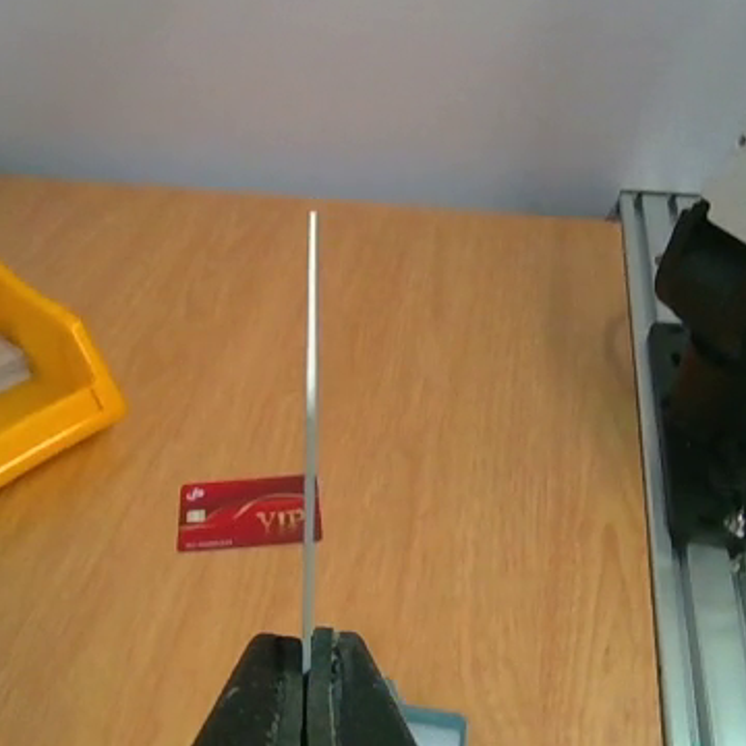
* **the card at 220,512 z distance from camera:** 492 millimetres
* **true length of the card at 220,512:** 75 millimetres
